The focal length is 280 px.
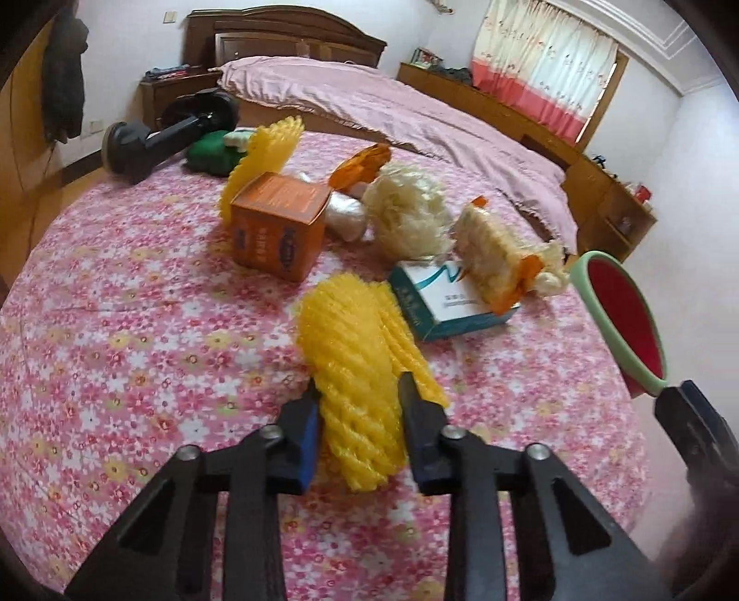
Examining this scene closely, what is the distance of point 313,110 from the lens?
35.99 inches

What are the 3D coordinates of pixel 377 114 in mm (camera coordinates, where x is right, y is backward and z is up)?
(42, -888, 714)

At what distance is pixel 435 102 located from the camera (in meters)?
1.776

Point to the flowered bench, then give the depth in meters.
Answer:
(138, 347), 0.110 meters

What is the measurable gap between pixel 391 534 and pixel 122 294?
18.9 centimetres

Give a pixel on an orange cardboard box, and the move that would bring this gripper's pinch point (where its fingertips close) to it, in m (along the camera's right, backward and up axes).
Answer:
[277, 230], offset (-0.046, -0.009, 0.074)

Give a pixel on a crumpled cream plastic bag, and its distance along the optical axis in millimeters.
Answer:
(408, 207), 163 millimeters

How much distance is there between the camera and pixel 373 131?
33.10 inches

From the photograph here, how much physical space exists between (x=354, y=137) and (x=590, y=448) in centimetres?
104.7

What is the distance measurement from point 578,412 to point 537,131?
317.9cm

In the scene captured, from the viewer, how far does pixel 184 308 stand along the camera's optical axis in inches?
5.27

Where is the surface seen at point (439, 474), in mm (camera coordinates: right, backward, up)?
(20, -67, -46)

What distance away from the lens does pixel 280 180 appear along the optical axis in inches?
6.08

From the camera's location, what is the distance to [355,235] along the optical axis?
18.8cm

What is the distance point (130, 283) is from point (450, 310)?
0.193m

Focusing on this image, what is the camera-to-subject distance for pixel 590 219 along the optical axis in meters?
1.934

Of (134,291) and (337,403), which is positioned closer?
(337,403)

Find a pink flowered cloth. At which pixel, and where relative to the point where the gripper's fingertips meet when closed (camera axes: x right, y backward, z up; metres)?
(138, 301), offset (-0.131, 0.005, 0.037)

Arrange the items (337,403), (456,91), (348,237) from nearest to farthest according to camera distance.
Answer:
(337,403) → (348,237) → (456,91)

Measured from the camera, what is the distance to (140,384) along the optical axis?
101 millimetres

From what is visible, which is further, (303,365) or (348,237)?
(348,237)

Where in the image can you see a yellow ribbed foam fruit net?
(355, 351)
